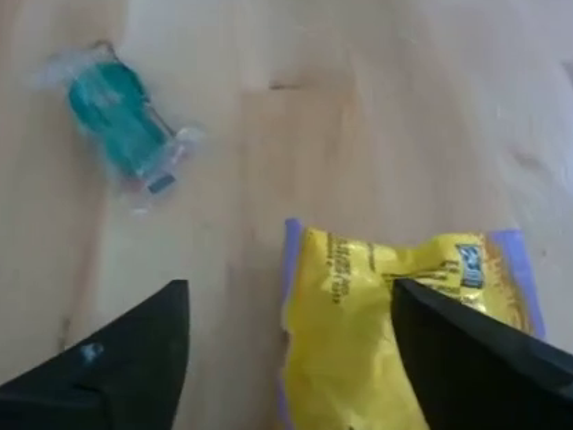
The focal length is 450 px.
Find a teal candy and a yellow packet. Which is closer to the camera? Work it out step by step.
Teal candy: at (108, 99), depth ~ 14.7 cm
Yellow packet: at (353, 429), depth ~ 10.2 cm
Comparison: 10.2 < 14.7
Closer: yellow packet
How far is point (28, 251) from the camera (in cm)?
13.3
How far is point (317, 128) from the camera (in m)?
0.16
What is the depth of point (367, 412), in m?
0.10
